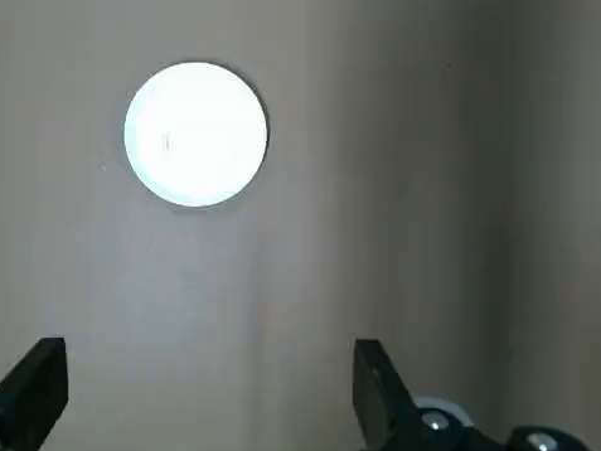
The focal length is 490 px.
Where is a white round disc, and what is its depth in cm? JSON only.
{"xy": [195, 125], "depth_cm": 64.6}
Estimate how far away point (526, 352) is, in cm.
65.8
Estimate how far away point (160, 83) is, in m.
0.636
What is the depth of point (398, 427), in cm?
10.1
